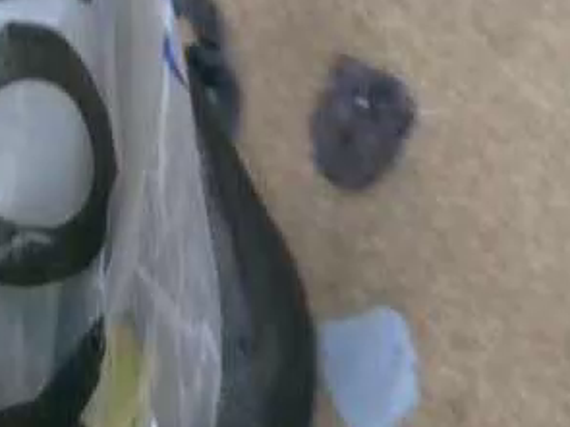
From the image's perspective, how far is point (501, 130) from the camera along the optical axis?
1.175ft

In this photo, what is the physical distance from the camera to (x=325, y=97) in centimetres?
38.5

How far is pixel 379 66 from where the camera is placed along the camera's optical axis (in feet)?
1.25

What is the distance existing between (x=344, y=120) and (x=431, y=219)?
6.8 cm

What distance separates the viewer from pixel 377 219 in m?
0.37

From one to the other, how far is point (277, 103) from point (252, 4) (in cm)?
5.4

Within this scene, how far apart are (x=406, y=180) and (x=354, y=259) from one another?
0.05m

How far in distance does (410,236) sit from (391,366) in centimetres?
5.6

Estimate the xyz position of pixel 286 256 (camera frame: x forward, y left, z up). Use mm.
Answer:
(368, -1, -18)

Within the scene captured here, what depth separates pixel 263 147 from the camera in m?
0.39

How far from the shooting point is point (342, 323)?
362mm

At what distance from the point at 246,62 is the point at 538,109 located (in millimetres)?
176

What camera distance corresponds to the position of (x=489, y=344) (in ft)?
1.11

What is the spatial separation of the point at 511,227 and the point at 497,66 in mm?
71

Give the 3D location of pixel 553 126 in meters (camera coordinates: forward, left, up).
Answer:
(0.352, -0.150, 0.037)

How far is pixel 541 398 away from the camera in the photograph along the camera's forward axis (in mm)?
328

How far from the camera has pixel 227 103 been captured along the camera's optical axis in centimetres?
40.3

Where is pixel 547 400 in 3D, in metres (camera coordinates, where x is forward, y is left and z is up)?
(0.328, -0.136, -0.073)
